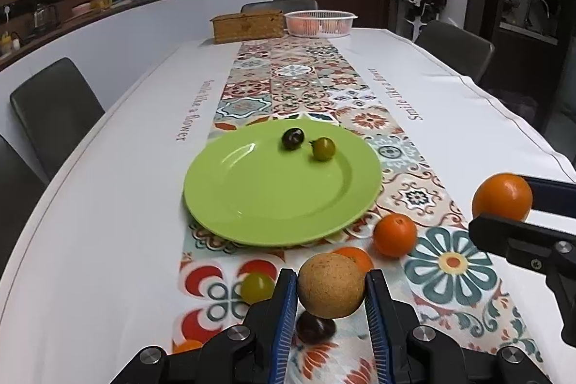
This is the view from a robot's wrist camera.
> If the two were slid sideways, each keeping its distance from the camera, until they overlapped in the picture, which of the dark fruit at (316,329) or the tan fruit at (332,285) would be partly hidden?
The dark fruit.
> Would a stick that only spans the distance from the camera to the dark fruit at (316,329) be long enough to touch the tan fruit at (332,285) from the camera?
Yes.
